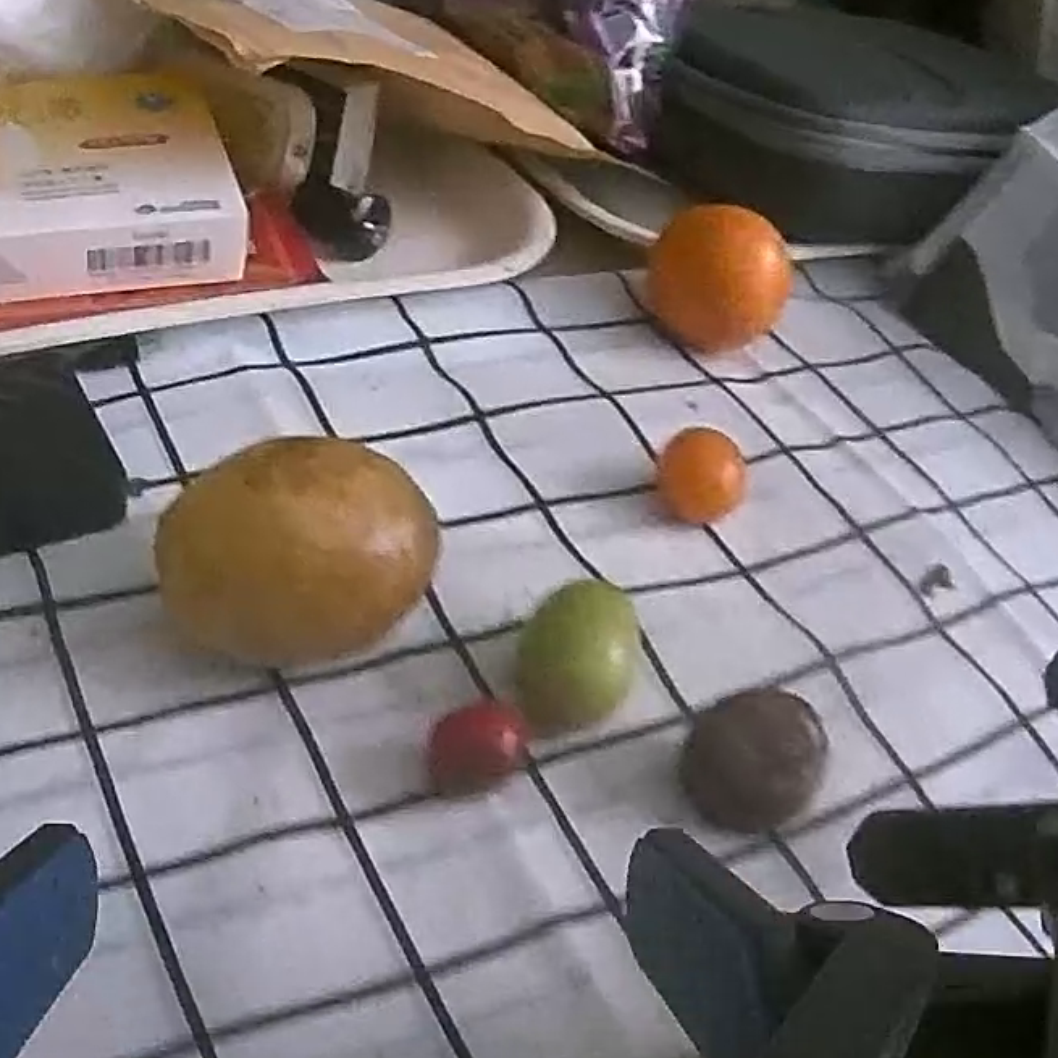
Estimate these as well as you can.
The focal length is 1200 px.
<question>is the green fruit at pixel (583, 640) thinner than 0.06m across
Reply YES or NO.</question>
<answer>YES</answer>
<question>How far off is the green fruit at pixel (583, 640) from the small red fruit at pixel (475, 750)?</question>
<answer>about 0.038m</answer>
